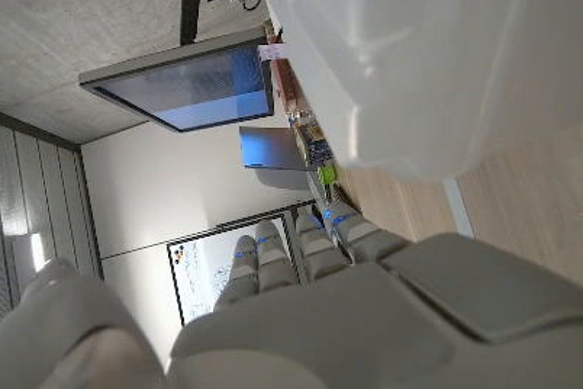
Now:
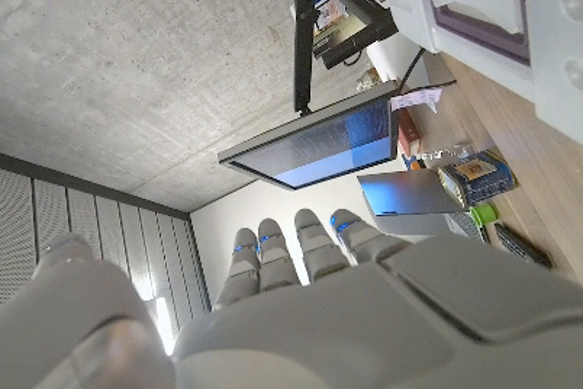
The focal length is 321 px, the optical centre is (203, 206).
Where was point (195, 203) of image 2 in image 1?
[86, 135]
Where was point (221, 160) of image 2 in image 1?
[82, 82]
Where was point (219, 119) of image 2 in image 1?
[112, 42]
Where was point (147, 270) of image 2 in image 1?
[21, 203]
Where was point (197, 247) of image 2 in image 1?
[87, 183]
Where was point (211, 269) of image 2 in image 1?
[101, 207]
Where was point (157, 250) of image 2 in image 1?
[36, 182]
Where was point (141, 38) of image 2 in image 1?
out of view
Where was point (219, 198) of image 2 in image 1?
[114, 132]
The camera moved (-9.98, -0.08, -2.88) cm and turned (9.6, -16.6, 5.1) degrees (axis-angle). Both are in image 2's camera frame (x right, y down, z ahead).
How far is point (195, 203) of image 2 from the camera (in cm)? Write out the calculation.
Same point in image 1: (86, 135)
Lens distortion: small, but non-square pixels can throw off triangulation
Depth ≈ 265.3 cm
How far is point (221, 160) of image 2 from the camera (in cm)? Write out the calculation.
Same point in image 1: (82, 82)
Lens distortion: small, but non-square pixels can throw off triangulation
Depth ≈ 73.3 cm
